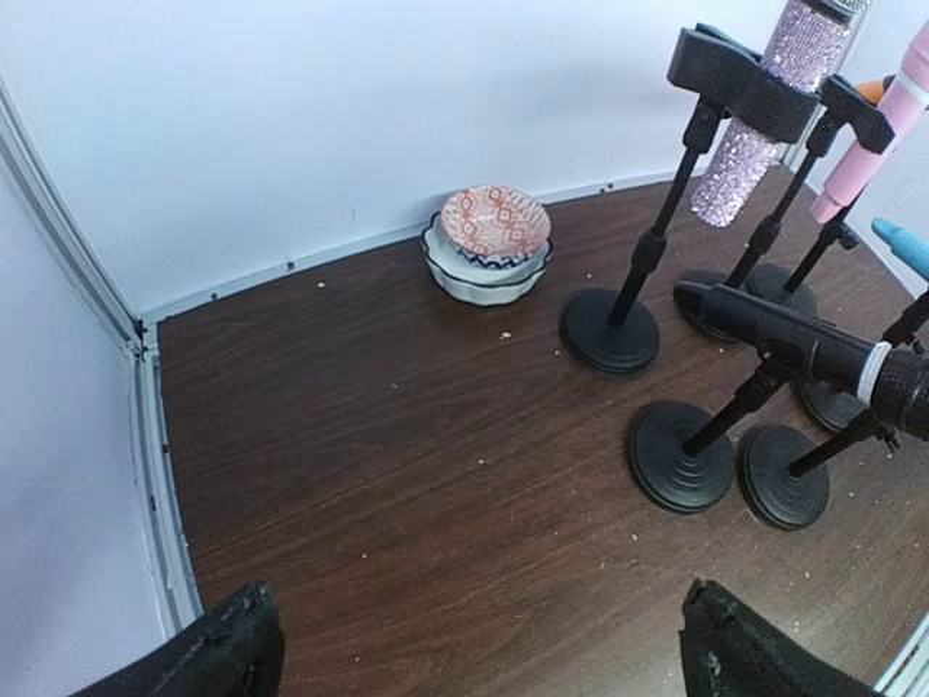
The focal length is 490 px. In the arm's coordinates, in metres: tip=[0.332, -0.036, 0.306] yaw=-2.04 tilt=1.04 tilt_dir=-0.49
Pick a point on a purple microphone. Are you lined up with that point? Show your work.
Purple microphone: pixel (810, 35)
Where the gripper would land if lowered straight down: (462, 650)
Offset right in the image ≈ 0.181 m
Offset up in the image ≈ 0.252 m
Image right, in the arm's axes = (cos(yaw), sin(yaw)) = (cos(-2.04), sin(-2.04)) = (-0.452, -0.892)
Image up, in the arm's axes = (-sin(yaw), cos(yaw)) = (0.892, -0.452)
Move = offset right * image right + offset up * image up = 0.181 * (-0.452, -0.892) + 0.252 * (0.892, -0.452) = (0.143, -0.275) m
New position = tip + move = (0.332, -0.036) + (0.143, -0.275) = (0.475, -0.311) m
Length of the move = sqrt(0.143^2 + (-0.275)^2) = 0.310 m
Lined up (within 0.02 m)? 0.310 >= 0.02, so no
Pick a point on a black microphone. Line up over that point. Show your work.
Black microphone: pixel (886, 378)
Where the gripper would land if lowered straight down: (462, 650)
Offset right in the image ≈ 0.224 m
Offset up in the image ≈ 0.104 m
Image right, in the arm's axes = (cos(yaw), sin(yaw)) = (cos(-2.04), sin(-2.04)) = (-0.452, -0.892)
Image up, in the arm's axes = (-sin(yaw), cos(yaw)) = (0.892, -0.452)
Move = offset right * image right + offset up * image up = 0.224 * (-0.452, -0.892) + 0.104 * (0.892, -0.452) = (-0.008, -0.247) m
New position = tip + move = (0.332, -0.036) + (-0.008, -0.247) = (0.324, -0.283) m
Length of the move = sqrt((-0.008)^2 + (-0.247)^2) = 0.247 m
Lined up before moving (within 0.02 m)? 0.247 >= 0.02, so no
